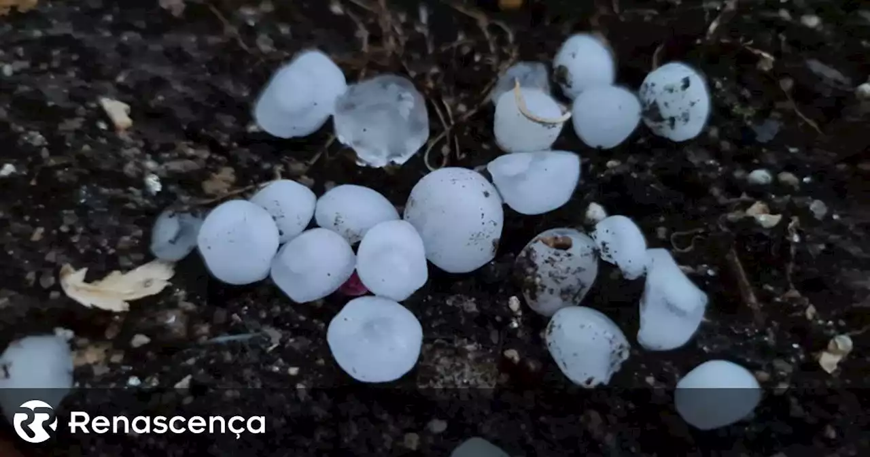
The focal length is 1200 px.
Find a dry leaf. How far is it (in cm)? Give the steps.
Pixel: (115, 285)
Edges: (64, 291), (171, 277)
Span in the image = √((171 − 64)² + (291 − 277)²) = 108 px
Actual span ≈ 1.6 cm
Depth = focal length × actual span / span in the image = 1200 × 1.6 / 108 = 17.8 cm
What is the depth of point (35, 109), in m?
0.180
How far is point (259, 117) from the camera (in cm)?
18.1
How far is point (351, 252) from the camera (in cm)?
17.1
